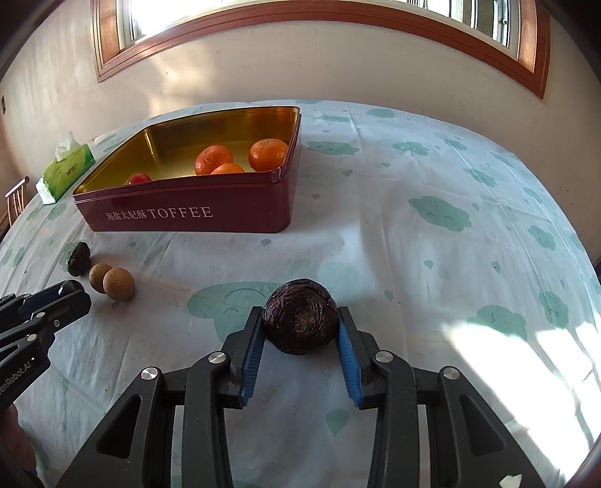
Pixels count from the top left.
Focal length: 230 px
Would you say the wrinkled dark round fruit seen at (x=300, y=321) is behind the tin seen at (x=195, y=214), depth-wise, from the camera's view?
No.

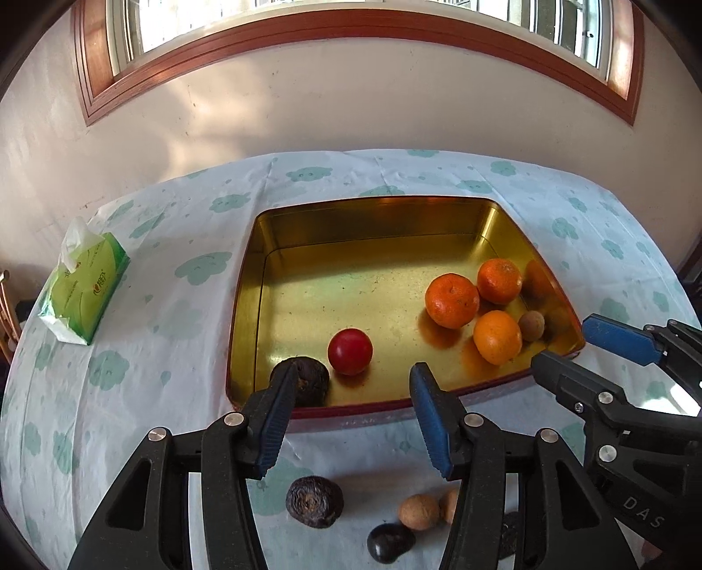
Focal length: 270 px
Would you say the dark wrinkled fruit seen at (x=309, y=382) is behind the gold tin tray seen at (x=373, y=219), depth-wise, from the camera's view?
No.

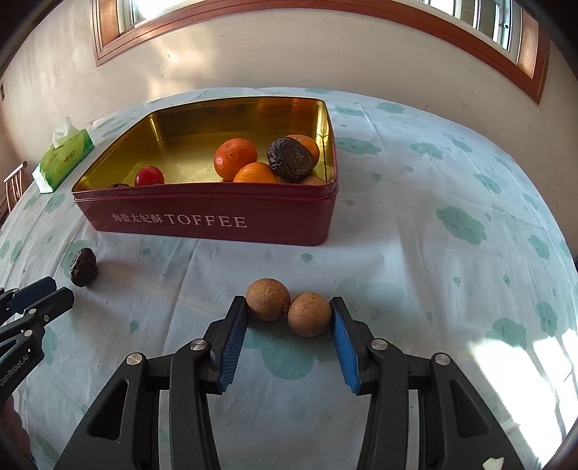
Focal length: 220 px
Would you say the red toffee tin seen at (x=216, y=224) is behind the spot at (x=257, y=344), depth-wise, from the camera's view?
Yes.

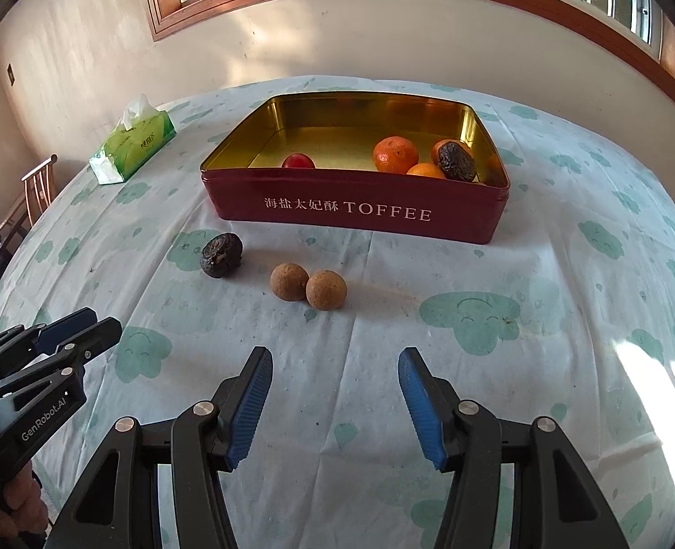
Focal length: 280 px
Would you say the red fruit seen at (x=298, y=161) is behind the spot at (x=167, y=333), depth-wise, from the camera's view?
Yes.

